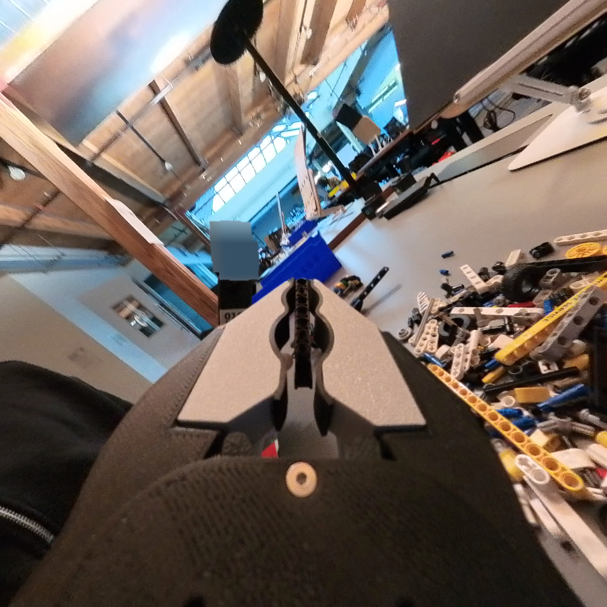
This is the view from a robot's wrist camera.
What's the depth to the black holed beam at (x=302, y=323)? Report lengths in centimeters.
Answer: It's roughly 11.6 centimeters from the lens.
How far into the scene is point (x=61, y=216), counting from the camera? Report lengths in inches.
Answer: It's about 155.7 inches away.
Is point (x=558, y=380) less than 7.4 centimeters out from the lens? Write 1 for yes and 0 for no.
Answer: 0
